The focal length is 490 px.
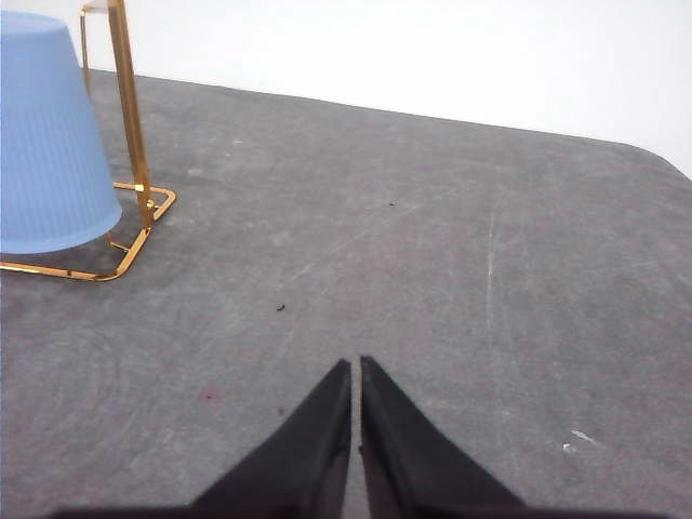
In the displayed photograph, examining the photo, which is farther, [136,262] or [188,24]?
[188,24]

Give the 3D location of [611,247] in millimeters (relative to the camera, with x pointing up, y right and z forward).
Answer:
(10, 227, 435)

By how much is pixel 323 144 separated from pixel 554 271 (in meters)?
0.29

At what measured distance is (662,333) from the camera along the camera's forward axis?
0.34 meters

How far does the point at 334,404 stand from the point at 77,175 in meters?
0.23

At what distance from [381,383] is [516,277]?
0.29 metres

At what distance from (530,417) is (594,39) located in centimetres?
56.1

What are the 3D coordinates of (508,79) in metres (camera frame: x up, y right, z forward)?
(0.244, 0.209, 0.670)

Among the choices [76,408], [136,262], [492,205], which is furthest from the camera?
[492,205]

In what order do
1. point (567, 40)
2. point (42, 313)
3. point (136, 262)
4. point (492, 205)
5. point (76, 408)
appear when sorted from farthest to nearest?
point (567, 40)
point (492, 205)
point (136, 262)
point (42, 313)
point (76, 408)

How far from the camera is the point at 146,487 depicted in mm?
207

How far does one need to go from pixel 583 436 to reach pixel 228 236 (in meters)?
0.27

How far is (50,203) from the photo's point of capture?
0.845 feet

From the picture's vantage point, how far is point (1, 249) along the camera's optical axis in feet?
0.85

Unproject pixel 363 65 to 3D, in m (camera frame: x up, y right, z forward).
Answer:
(0.265, 0.012, 0.674)

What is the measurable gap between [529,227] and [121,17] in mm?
356

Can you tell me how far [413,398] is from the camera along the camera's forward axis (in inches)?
10.45

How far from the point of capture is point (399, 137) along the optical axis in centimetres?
61.1

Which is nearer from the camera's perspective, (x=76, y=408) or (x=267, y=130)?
(x=76, y=408)

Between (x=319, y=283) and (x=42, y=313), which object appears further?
(x=319, y=283)

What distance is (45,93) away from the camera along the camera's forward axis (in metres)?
0.24

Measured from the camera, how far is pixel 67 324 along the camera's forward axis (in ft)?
0.92

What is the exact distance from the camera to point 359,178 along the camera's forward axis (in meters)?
0.49
